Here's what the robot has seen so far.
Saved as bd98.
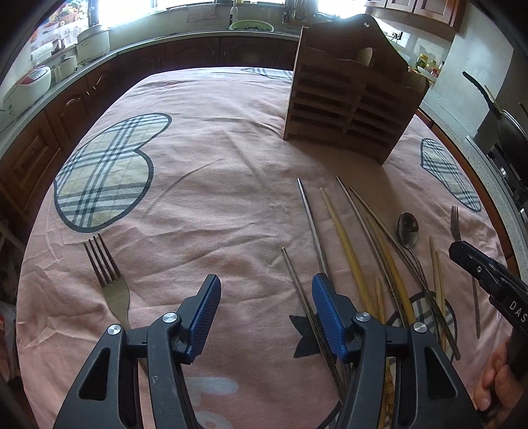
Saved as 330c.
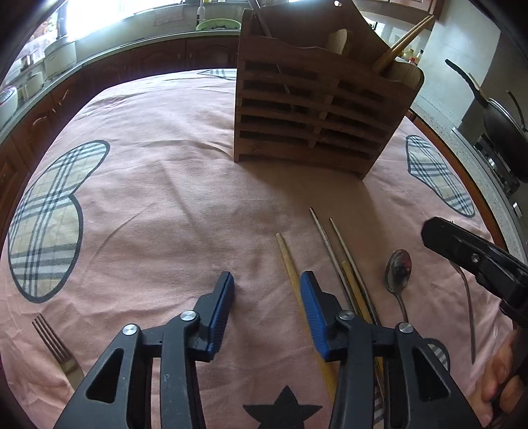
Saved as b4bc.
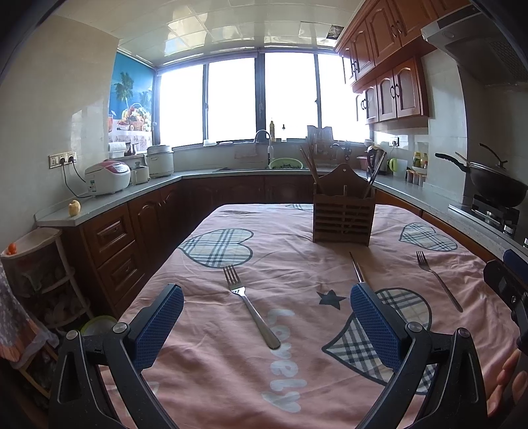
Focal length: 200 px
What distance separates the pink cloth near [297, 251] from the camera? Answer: Looking through the camera, the pink cloth near [297, 251] is about 18 inches away.
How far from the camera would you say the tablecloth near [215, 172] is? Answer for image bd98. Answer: The scene depth at the tablecloth near [215, 172] is 8 inches.
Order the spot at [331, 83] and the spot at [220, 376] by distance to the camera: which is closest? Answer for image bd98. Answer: Of the spot at [331, 83] and the spot at [220, 376], the lower depth value goes to the spot at [220, 376].
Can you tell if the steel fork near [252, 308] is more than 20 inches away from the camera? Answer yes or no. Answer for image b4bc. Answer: no
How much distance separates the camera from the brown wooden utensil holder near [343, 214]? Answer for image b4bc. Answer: The camera's distance to the brown wooden utensil holder near [343, 214] comes out to 19 inches.
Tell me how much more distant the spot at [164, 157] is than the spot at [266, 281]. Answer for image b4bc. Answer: Along the optical axis, the spot at [164, 157] is offset behind the spot at [266, 281] by 51 inches.
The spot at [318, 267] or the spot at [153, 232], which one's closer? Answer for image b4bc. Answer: Depth-wise, of the spot at [153, 232] and the spot at [318, 267], the nearer is the spot at [318, 267].
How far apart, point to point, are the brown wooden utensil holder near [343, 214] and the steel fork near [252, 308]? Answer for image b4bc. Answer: The straight-line distance between the brown wooden utensil holder near [343, 214] and the steel fork near [252, 308] is 12 inches.
